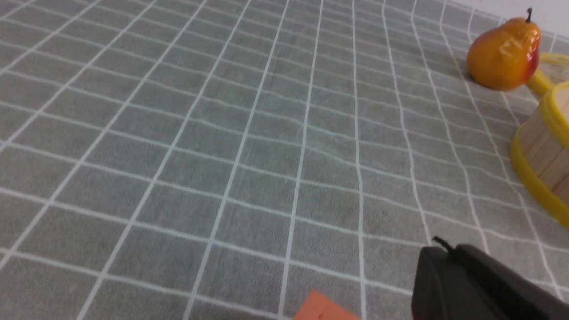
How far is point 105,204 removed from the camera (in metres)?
0.26

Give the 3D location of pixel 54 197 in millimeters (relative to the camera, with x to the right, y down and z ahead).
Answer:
(-134, 22, 255)

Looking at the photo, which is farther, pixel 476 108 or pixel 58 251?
pixel 476 108

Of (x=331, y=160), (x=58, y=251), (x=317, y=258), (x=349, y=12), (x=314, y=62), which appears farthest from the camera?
(x=349, y=12)

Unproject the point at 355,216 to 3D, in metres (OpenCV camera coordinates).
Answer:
(0.051, 0.041, 0.314)

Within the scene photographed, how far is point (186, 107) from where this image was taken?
14.31 inches

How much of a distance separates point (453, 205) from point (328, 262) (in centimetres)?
14.2

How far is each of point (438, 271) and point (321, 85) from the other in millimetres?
374

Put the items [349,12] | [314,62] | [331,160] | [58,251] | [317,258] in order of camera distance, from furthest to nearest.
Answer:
[349,12] → [314,62] → [331,160] → [317,258] → [58,251]

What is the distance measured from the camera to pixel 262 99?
0.41 meters

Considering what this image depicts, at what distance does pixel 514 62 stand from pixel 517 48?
0.02 metres

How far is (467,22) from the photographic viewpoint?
746 mm

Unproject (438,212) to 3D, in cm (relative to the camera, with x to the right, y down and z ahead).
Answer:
(12.0, 4.1, 34.5)

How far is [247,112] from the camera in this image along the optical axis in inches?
15.04

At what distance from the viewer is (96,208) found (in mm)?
257

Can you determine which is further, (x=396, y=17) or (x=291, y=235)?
(x=396, y=17)

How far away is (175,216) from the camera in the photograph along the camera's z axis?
269 millimetres

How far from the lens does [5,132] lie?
28.5cm

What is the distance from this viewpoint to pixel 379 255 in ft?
0.96

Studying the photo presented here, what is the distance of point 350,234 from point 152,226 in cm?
13.0

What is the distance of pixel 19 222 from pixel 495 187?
0.37 m

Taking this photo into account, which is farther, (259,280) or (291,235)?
(291,235)

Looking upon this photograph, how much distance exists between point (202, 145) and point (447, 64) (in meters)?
0.41
